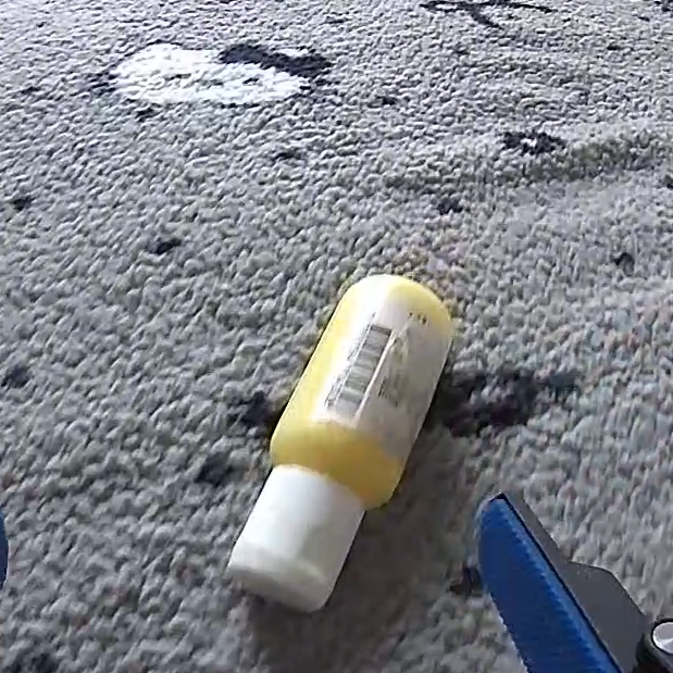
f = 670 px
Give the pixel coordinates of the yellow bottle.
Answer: [356, 416]
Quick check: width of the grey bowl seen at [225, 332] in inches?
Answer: not in view
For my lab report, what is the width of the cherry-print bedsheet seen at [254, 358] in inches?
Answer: cherry-print bedsheet not visible
